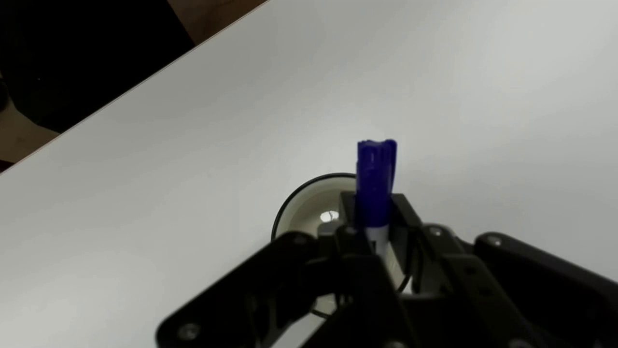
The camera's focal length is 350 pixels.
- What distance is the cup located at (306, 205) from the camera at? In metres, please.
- Around 0.247 meters
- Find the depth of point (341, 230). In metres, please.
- Around 0.128 meters
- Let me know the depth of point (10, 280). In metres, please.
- Around 0.318 meters
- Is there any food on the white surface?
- No, none in view
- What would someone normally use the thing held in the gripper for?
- Writing or drawing
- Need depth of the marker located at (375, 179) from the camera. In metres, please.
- Around 0.152 meters
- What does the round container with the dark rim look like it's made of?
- It looks like glazed ceramic or enamel-coated metal.
